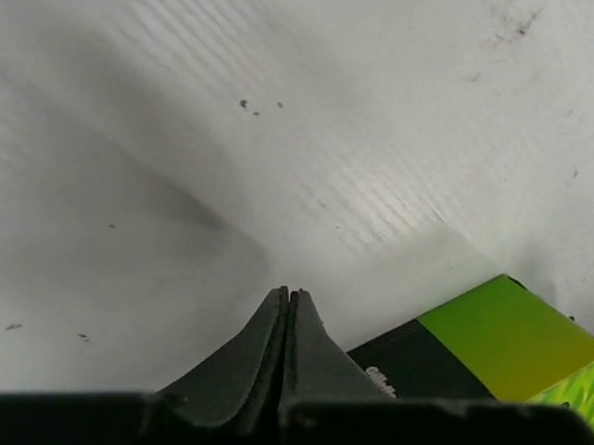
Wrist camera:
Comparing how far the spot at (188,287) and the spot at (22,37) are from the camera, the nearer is the spot at (22,37).
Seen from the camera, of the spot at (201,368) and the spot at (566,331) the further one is the spot at (566,331).
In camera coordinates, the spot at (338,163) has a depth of 7 inches.
